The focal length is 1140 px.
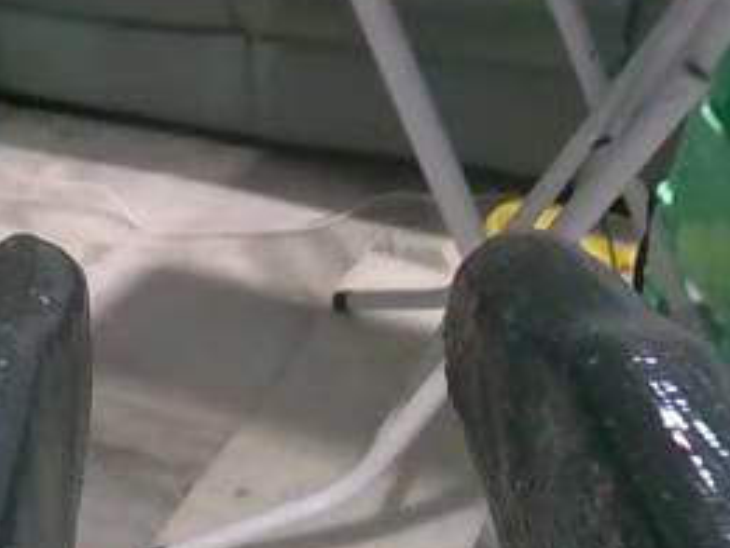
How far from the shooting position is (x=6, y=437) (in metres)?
0.07

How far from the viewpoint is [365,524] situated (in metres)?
1.12

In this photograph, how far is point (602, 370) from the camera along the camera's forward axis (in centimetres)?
7.5

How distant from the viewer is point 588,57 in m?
1.12

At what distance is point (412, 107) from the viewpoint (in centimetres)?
80.5

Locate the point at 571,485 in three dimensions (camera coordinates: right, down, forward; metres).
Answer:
(0.013, 0.014, 0.076)

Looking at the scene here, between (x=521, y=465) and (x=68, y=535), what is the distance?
1.33 inches

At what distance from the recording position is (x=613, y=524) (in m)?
0.07

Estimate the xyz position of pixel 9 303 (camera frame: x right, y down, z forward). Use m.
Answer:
(-0.026, 0.002, 0.080)

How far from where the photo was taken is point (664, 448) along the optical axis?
6.9 centimetres

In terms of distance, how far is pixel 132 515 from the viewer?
1.11 meters

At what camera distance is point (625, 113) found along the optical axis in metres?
1.05

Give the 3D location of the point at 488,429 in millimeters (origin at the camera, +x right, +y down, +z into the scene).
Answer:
(10, 13, 96)
